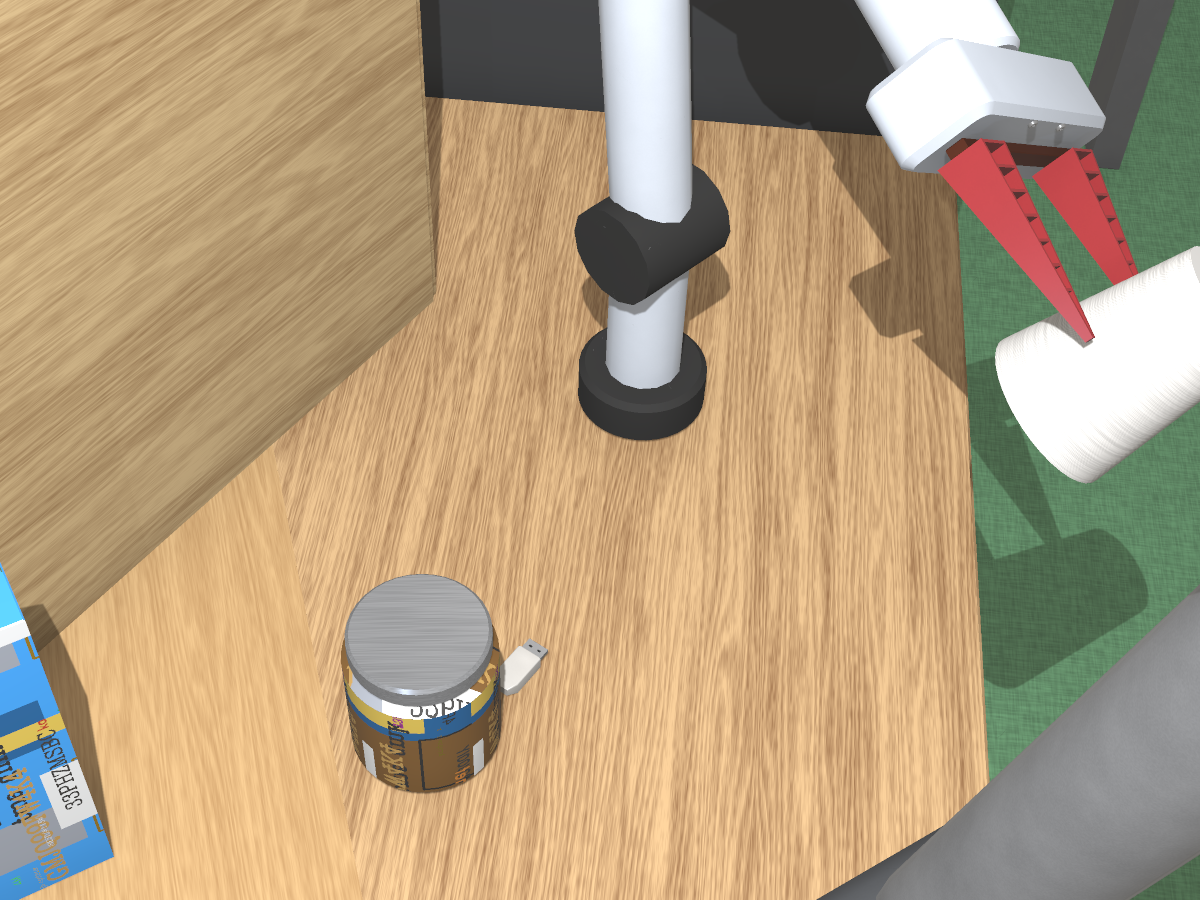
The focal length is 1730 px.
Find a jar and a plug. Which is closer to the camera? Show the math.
Jar: pixel (422, 682), depth ≈ 91.0 cm
Plug: pixel (520, 666), depth ≈ 102.9 cm
Comparison: 91.0 < 102.9
Closer: jar
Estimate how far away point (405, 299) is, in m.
1.210
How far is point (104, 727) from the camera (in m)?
1.004
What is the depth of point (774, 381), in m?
1.203
